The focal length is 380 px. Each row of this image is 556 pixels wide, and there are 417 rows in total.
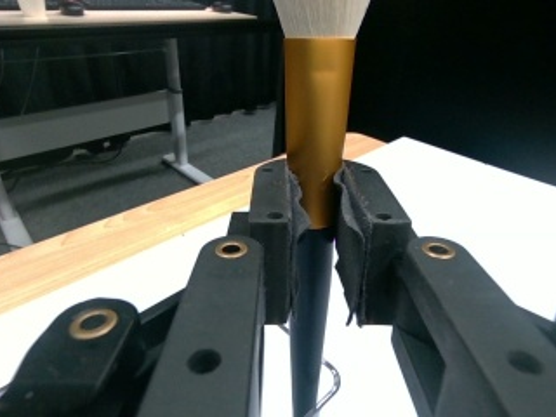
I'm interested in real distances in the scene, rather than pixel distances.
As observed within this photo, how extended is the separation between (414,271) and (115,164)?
6.869ft

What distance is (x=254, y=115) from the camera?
274.9cm

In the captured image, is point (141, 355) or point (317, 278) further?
point (317, 278)

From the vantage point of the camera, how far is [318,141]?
3.70 inches

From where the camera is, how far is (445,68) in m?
0.732

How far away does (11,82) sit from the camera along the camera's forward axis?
56.34 inches

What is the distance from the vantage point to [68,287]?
28.5 centimetres

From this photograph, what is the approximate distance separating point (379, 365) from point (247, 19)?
48.11 inches

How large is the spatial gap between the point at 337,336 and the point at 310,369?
5.37 inches

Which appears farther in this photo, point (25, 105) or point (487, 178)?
point (25, 105)

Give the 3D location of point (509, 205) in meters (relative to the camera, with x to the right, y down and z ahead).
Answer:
(0.270, -0.003, 0.428)

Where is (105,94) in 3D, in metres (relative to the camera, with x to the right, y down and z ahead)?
(-0.775, -0.511, 1.709)

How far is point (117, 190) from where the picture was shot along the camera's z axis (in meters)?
1.743

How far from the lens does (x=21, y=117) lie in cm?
142.6

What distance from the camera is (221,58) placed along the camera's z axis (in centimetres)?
234.4

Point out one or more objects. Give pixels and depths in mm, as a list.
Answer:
- makeup brush [318, 131]: 93 mm

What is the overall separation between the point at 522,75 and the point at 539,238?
38.3 cm

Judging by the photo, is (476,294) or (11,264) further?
(11,264)
